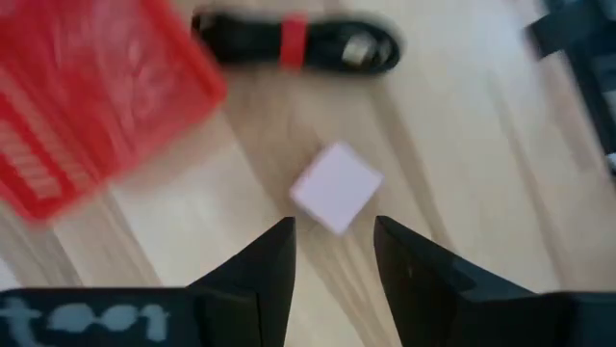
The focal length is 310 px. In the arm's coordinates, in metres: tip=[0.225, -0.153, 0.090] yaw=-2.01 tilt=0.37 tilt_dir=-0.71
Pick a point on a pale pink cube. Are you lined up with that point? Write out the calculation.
Pale pink cube: at (336, 186)
Going straight down, the gripper lands at: (313, 209)
Offset right in the picture ≈ 0.014 m
Offset up in the picture ≈ 0.014 m
Picture right, in the arm's axes = (cos(yaw), sin(yaw)) = (cos(-2.01), sin(-2.01)) = (-0.425, -0.905)
Picture up, in the arm's axes = (-sin(yaw), cos(yaw)) = (0.905, -0.425)
Move = offset right × picture right + offset up × picture up = 0.014 × (-0.425, -0.905) + 0.014 × (0.905, -0.425) = (0.007, -0.019) m
Goal = tip + move = (0.225, -0.153) + (0.007, -0.019) = (0.232, -0.172) m
Length of the move = √(0.007² + (-0.019)²) = 0.02025 m
Lined up (within 0.02 m)? 0.02025 ≥ 0.02, so no
